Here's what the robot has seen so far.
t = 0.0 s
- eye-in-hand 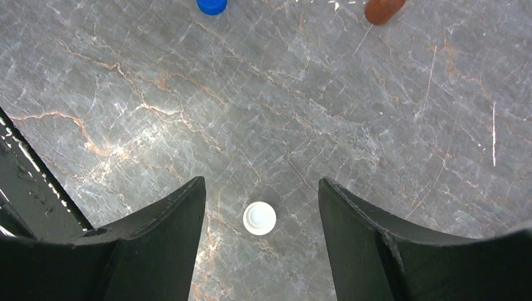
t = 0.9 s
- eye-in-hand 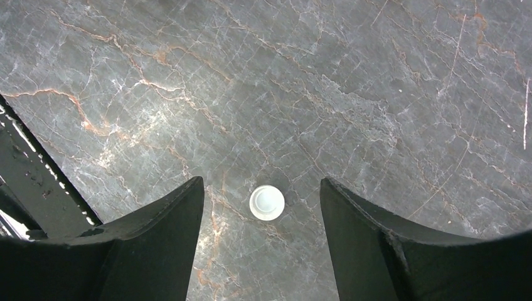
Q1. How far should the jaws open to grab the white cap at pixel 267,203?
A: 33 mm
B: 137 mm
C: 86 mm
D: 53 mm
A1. A

